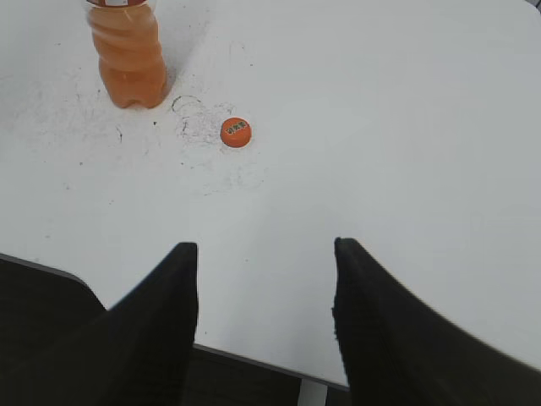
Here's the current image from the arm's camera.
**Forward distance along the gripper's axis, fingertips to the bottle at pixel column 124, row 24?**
267 mm

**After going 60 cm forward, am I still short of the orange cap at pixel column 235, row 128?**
nope

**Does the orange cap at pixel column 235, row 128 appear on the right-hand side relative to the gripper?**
nope

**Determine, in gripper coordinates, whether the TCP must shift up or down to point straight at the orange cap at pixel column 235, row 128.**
down

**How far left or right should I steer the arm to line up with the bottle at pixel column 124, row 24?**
left: 111 mm

